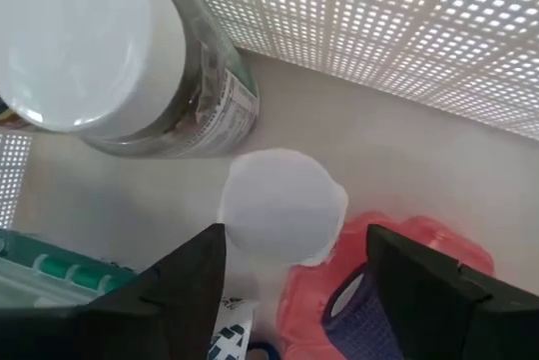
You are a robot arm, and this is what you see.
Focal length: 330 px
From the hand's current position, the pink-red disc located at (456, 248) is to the right.
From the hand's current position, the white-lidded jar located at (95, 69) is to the left.
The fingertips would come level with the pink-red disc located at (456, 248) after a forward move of 4 cm.
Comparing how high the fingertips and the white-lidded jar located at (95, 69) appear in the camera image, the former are lower.
